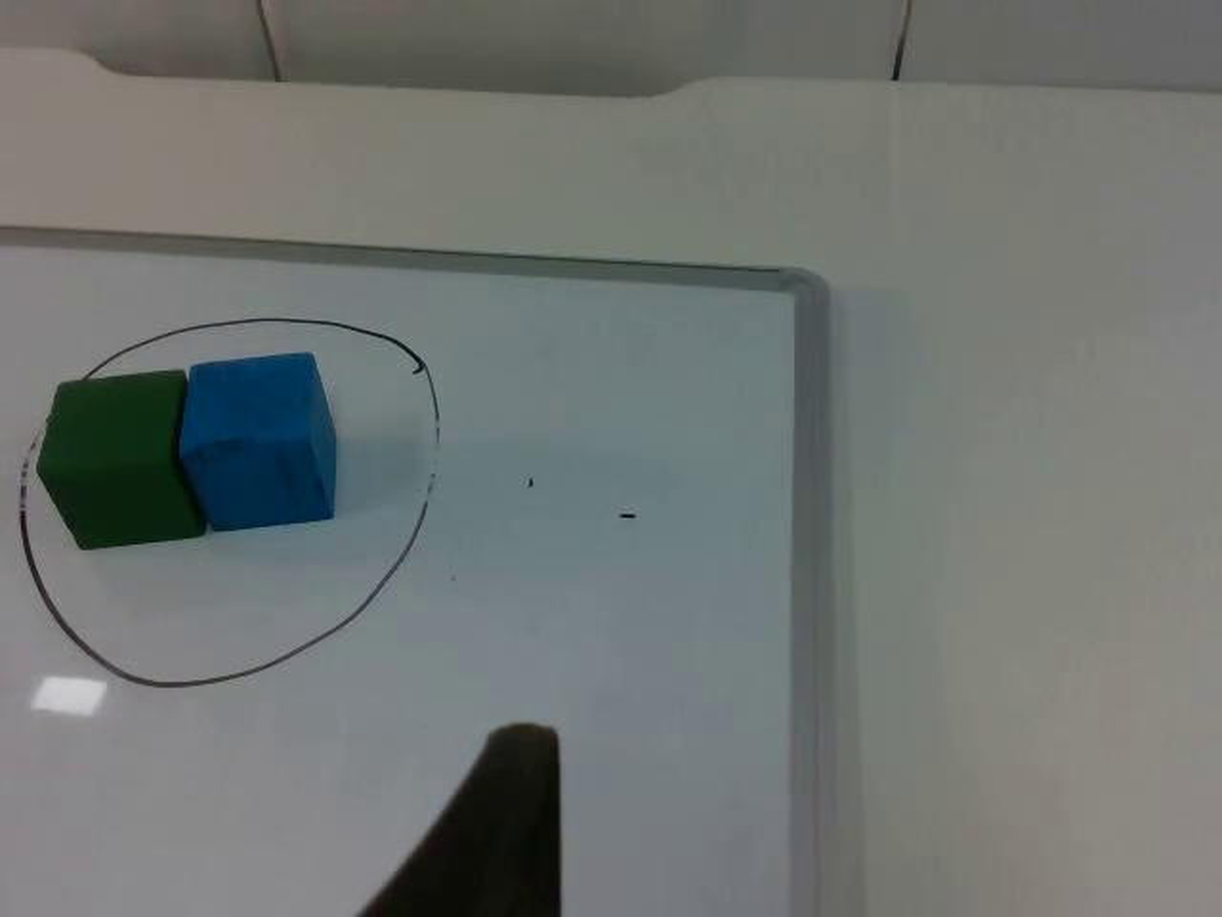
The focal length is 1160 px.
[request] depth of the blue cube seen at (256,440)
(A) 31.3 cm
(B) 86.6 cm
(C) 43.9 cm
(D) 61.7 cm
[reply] (C)
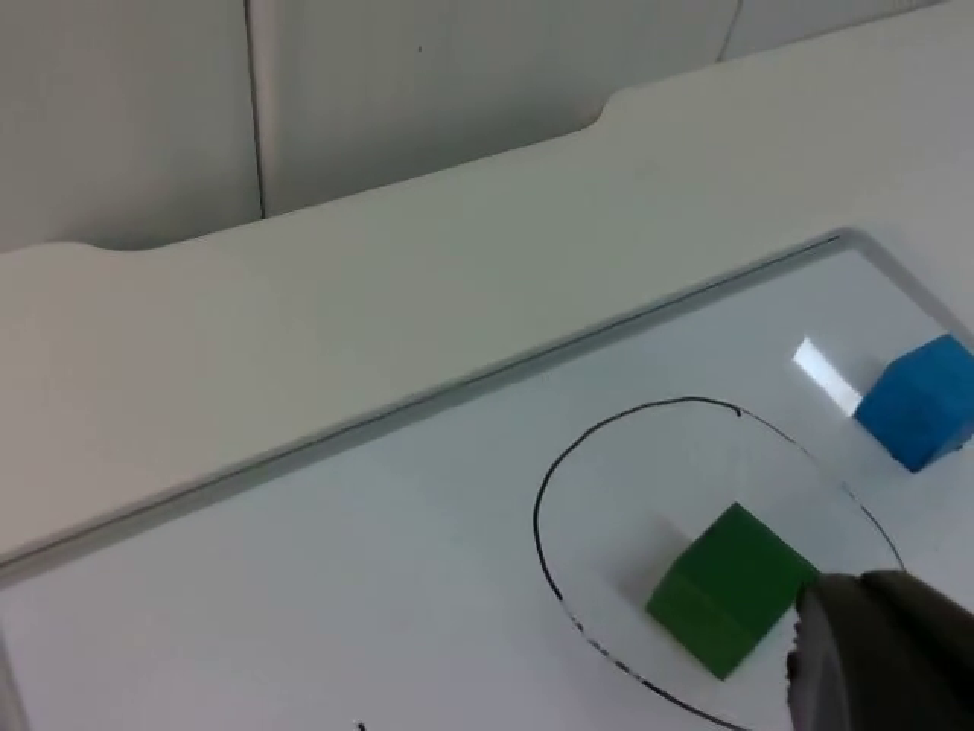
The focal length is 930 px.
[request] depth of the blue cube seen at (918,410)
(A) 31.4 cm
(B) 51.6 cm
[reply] (B)
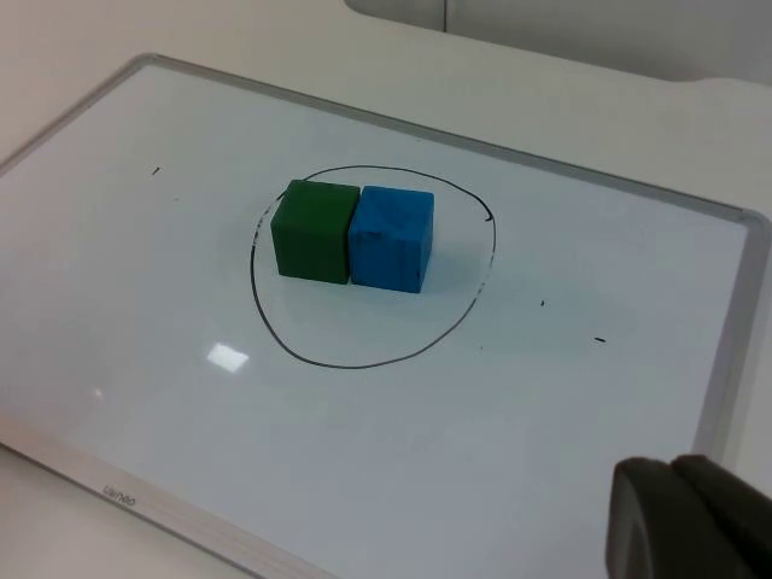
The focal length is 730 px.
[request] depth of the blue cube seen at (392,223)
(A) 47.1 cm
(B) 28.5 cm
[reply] (A)
